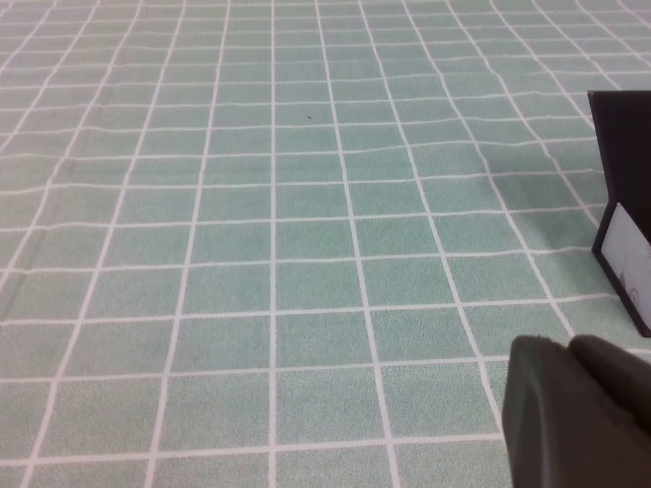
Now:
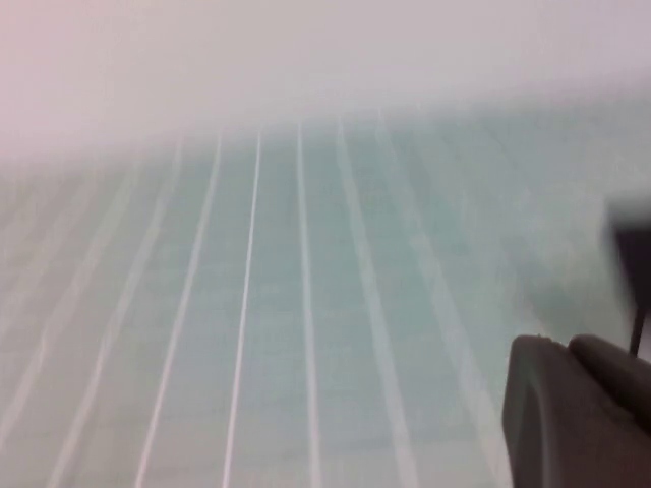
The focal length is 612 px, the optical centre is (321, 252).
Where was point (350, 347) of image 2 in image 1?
[321, 192]
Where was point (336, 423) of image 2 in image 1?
[300, 264]
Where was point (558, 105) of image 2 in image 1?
out of view
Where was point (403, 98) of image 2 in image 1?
out of view
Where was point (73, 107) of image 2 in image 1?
out of view
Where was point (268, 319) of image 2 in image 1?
[235, 157]
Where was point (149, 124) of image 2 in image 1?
out of view
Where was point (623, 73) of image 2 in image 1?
out of view
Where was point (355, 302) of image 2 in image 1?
[330, 148]
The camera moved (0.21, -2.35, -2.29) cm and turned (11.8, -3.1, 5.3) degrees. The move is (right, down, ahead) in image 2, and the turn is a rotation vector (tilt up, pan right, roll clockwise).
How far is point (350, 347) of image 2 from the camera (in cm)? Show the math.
Match in image 1: (321, 192)
Lens distortion: small
With the camera's turn undone = (321, 192) rotated by (-11.8, 3.1, -5.3) degrees = (355, 317)
Shift in y = 317 − 347 = -30 px
Pixels from centre = 317 − 252 = 65 px
Depth = (focal length × move down − pixels from centre × move ahead) ÷ shift = (612 × (-2.35) − 65 × (-2.29)) ÷ (-30) = (-1438.2 − (-148.85)) ÷ (-30) = -1289.35 ÷ (-30) = 43.0 cm
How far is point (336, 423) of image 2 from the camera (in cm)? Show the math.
Match in image 1: (300, 264)
Lens distortion: small
With the camera's turn undone = (300, 264) rotated by (-11.8, 3.1, -5.3) degrees = (340, 393)
Shift in y = 393 − 423 = -30 px
Pixels from centre = 393 − 252 = 141 px
Depth = (focal length × move down − pixels from centre × move ahead) ÷ shift = (612 × (-2.35) − 141 × (-2.29)) ÷ (-30) = (-1438.2 − (-322.89)) ÷ (-30) = -1115.31 ÷ (-30) = 37.2 cm
